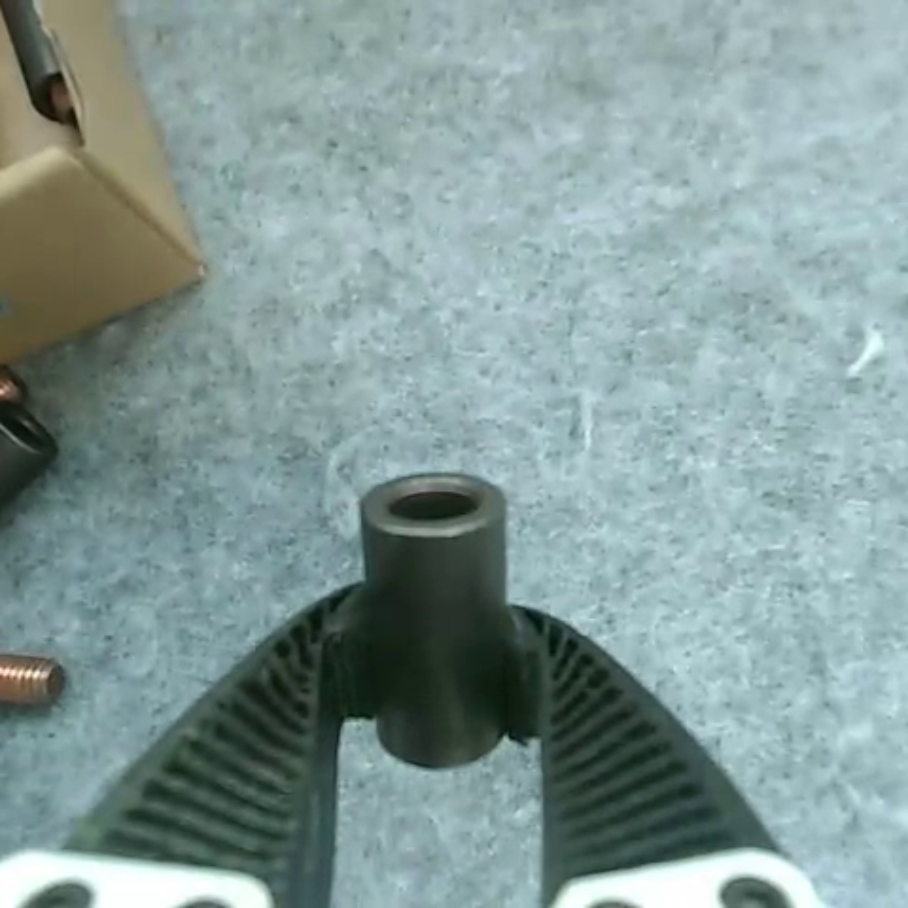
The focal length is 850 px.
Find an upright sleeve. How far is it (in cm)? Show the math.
Location: (434, 557)
Opposite edges: (408, 477), (447, 766)
Size in the image = sqrt((447 - 408)**2 + (766 - 477)**2) = 292 px
Actual size ~ 3.8 cm
Distance from the camera = focal length * actual size / size in the image = 850 * 3.8 / 292 = 11.1 cm
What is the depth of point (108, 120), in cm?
16.6
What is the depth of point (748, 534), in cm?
17.1
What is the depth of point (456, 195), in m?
0.190
